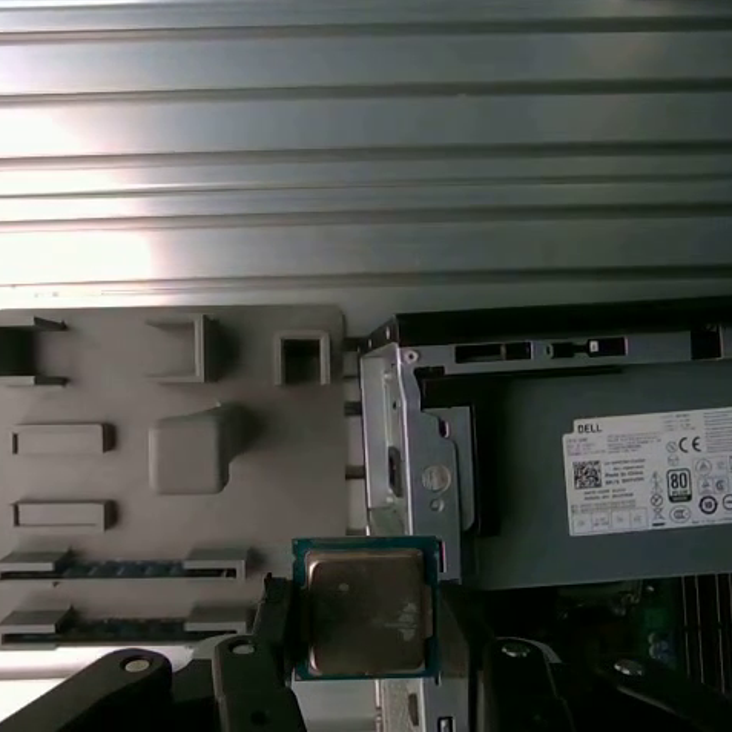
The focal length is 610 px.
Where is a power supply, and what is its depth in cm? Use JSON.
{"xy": [629, 487], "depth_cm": 22.1}
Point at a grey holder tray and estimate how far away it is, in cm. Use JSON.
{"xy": [169, 458], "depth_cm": 23.2}
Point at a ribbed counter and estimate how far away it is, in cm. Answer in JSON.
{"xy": [370, 148], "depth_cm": 38.0}
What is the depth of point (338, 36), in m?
0.379
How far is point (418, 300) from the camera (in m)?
0.379
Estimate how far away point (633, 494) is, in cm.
22.1
